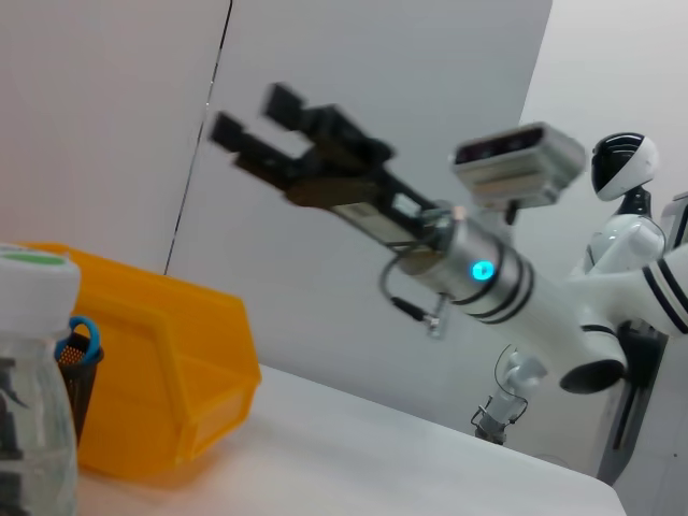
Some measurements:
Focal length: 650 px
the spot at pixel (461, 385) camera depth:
8 ft
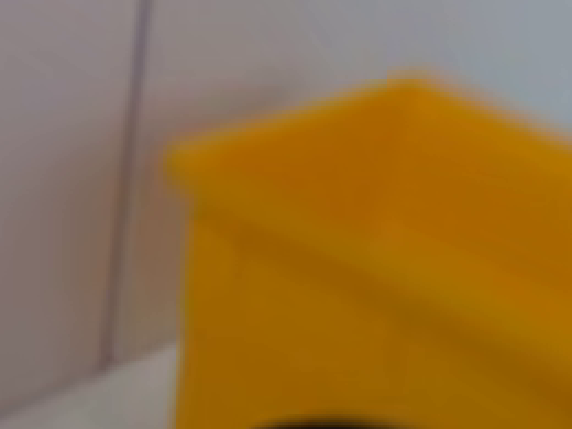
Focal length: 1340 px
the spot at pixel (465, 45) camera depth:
2 ft
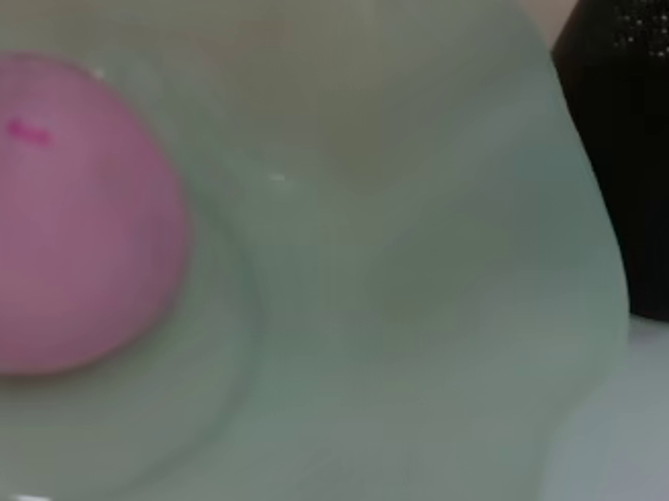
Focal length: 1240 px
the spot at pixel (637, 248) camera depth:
1 ft
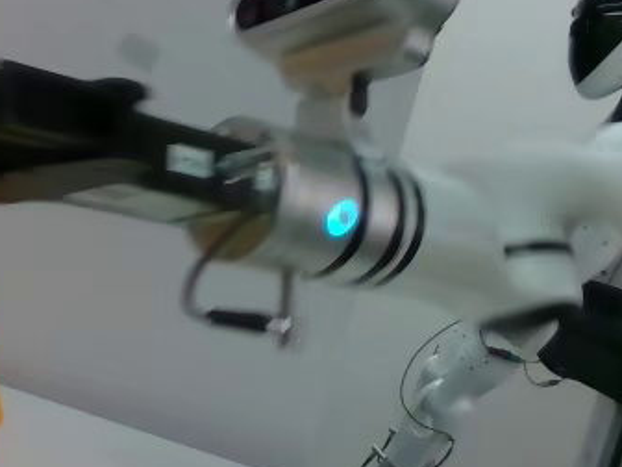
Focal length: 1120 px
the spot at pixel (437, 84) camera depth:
8 ft
